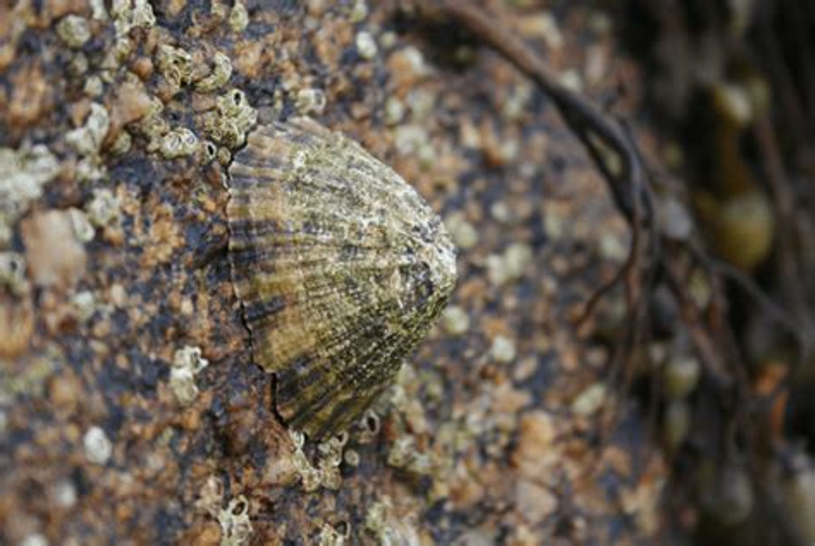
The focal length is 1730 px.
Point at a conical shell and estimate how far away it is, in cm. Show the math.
Pixel: (330, 270)
Opposite edges: (306, 119), (355, 418)
Span in pixels = √((355 − 306)² + (418 − 119)²) = 303 px
Physical span ≈ 3.6 cm
Depth = focal length × physical span ÷ span in pixels = 1730 × 3.6 ÷ 303 = 20.6 cm
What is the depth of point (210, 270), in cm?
20.5
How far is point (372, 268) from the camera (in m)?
0.203
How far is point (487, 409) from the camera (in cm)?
24.2
